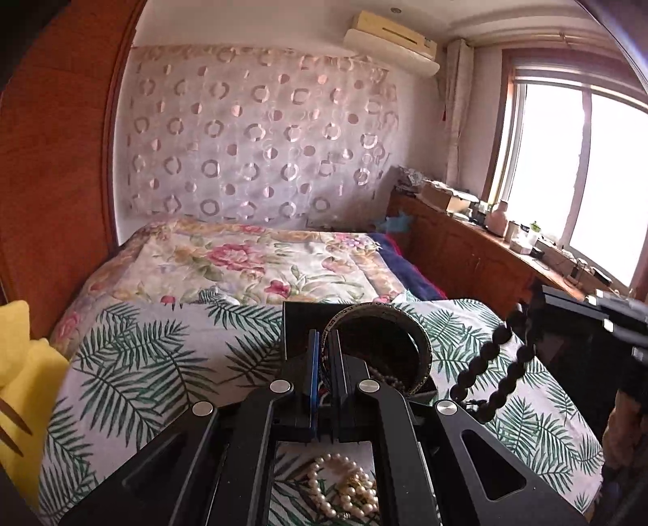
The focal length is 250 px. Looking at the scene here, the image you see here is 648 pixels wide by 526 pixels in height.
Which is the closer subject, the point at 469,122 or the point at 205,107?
the point at 205,107

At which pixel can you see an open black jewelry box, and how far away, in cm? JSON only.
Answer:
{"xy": [298, 324], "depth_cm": 26.3}

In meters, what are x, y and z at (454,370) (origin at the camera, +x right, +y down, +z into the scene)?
(0.171, 0.124, 0.278)

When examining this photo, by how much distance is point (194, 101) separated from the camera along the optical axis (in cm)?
134.6

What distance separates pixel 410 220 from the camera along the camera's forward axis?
1.884 meters

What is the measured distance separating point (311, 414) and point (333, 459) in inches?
5.86

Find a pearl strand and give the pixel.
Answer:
(344, 486)

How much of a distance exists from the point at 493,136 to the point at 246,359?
2222 mm

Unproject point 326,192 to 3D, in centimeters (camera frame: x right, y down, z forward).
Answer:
(2.1, -69.9, 202.7)

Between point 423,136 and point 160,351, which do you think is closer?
point 160,351

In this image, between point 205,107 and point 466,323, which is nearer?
point 466,323

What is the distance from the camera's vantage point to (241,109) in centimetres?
150.3

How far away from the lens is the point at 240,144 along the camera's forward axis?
1644 millimetres

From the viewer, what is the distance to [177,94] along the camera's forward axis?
4.152ft

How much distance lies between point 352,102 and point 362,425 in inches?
86.05

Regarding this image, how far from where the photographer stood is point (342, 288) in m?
0.950

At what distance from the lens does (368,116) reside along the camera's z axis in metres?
1.761

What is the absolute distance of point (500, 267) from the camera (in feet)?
3.803

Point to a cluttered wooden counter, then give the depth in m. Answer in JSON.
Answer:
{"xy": [486, 251], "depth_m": 1.256}

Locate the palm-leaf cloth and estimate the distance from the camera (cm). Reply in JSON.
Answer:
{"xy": [162, 364], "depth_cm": 21.3}

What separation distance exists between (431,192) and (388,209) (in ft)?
1.848
